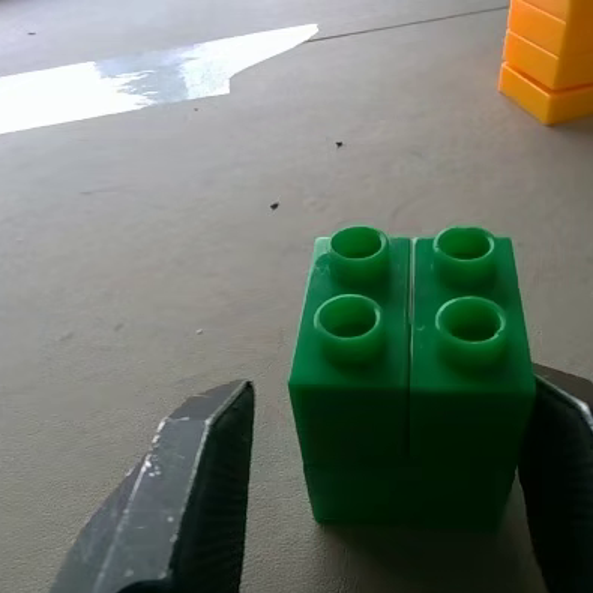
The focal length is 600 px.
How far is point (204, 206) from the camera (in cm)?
17.6
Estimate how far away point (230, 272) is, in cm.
15.3
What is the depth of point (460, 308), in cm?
8.4
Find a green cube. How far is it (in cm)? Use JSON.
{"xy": [410, 373], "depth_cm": 8.1}
